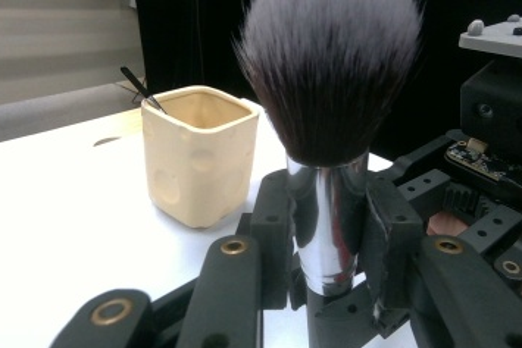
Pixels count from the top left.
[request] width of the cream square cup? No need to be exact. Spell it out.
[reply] ten centimetres
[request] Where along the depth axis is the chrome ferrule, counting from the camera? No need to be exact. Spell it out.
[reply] eight centimetres
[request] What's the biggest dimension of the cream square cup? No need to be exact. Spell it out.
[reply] fourteen centimetres
